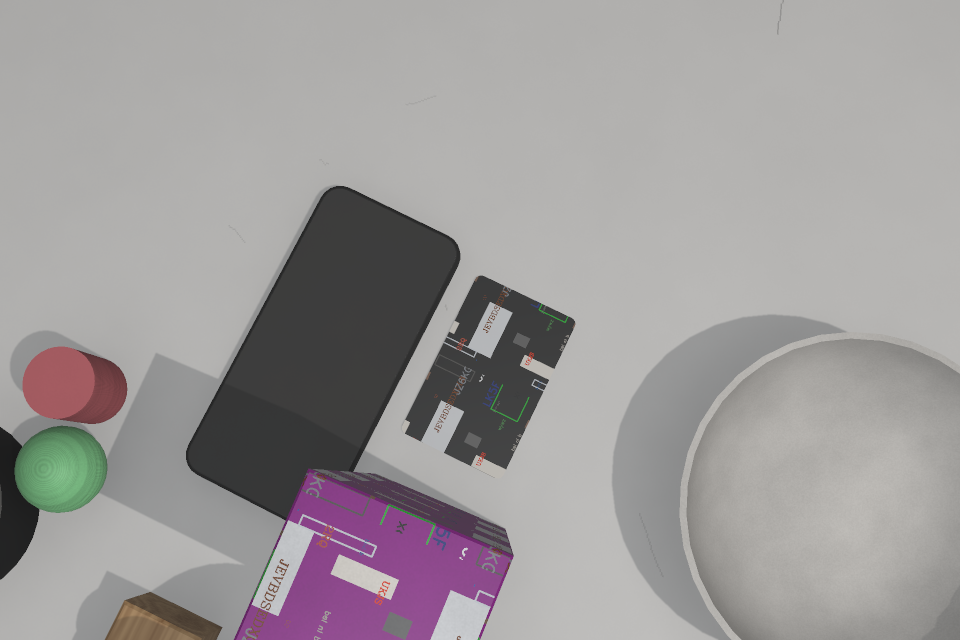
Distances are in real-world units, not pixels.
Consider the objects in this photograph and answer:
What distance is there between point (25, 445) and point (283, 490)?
11.7cm

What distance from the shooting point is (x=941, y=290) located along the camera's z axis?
0.51 m

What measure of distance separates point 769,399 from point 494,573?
8.81 inches

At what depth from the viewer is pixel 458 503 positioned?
49.8cm

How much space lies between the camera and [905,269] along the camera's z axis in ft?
1.69

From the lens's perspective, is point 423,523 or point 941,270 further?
point 941,270

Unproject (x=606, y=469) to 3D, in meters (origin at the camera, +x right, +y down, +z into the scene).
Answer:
(0.060, 0.071, 0.500)

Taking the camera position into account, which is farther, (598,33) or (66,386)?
(598,33)

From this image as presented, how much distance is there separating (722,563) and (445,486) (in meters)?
0.13

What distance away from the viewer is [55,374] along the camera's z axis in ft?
1.53

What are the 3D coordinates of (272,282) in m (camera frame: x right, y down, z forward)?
(-0.102, -0.018, 0.516)

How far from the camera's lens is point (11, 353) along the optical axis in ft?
1.68

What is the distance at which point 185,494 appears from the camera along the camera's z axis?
1.642 ft

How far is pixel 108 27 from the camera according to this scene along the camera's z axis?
537 mm

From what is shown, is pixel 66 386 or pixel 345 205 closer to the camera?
pixel 66 386

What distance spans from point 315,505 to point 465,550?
0.153ft

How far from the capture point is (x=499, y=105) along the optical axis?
529mm
